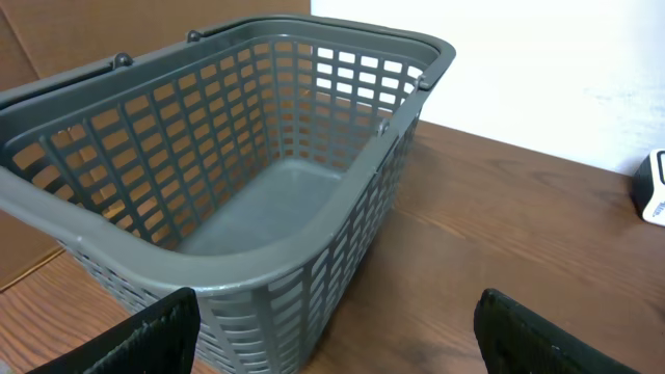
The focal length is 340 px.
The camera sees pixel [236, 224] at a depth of 52.0 cm.
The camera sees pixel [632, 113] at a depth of 61.1 cm.
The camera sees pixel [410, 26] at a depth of 73.0 cm.
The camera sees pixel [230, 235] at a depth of 50.3 cm.
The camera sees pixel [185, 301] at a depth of 9.0 cm.
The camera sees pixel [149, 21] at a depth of 48.6 cm.
